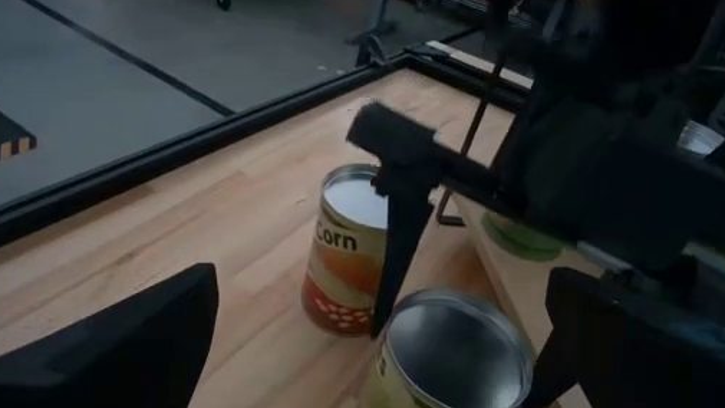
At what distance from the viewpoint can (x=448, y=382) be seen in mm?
191

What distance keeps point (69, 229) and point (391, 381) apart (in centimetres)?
28.0

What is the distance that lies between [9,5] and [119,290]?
3.428m

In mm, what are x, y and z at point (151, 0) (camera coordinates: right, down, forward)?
(-1543, -1485, 3358)

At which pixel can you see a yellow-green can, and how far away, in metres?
[451,379], 0.192 metres

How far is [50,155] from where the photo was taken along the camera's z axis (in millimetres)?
1760

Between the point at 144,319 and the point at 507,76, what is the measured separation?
803mm

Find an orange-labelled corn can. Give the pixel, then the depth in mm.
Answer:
[355,252], 277 mm

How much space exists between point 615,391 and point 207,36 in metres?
3.327

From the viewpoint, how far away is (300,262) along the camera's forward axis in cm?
36.9

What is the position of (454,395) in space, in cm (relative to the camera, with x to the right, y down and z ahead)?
(3.7, 7.8, 18.8)

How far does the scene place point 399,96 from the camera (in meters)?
0.670

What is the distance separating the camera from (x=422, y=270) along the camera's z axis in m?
0.393

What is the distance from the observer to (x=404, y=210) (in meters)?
0.199

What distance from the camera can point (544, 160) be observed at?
6.93 inches

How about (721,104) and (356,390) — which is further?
(721,104)

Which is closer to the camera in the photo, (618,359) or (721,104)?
(618,359)

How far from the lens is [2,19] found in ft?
8.588

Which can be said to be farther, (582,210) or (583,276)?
(582,210)
